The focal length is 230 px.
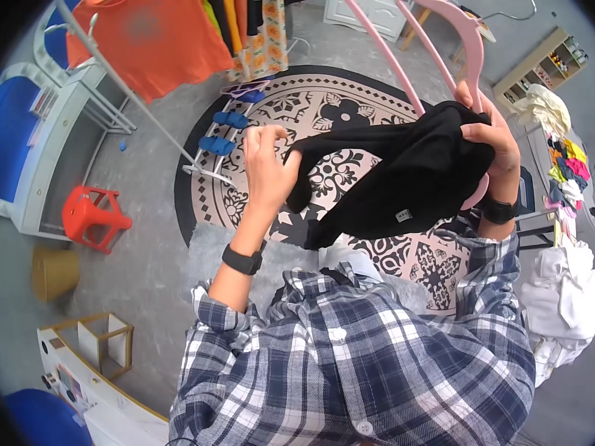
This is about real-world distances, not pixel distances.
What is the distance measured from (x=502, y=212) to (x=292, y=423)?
31.8cm

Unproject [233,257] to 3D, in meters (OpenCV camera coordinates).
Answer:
(-0.091, 0.048, 0.310)

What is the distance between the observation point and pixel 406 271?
49.96 inches

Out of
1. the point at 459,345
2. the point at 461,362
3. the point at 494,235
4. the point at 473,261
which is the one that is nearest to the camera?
the point at 461,362

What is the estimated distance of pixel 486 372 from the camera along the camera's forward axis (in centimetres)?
11.1

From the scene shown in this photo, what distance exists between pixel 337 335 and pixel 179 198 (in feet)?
4.742

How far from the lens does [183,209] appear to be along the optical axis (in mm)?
1329

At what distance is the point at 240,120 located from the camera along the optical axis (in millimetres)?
1243

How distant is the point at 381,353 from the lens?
166 mm

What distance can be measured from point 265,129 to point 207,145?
1134mm

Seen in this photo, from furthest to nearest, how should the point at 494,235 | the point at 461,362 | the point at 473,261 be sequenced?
the point at 473,261 > the point at 494,235 > the point at 461,362

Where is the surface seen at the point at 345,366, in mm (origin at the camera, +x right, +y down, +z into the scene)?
(38, 118, 159)

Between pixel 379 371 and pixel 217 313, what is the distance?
218 mm

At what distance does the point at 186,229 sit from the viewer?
129.6 cm

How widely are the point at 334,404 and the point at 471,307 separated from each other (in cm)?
21.5

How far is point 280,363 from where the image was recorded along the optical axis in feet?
0.573

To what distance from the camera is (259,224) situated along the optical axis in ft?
0.991

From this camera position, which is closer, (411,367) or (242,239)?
(411,367)

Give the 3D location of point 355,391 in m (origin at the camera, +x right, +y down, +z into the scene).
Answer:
(0.043, 0.129, 0.135)

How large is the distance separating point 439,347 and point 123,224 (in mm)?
1728

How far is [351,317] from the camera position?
0.709 ft
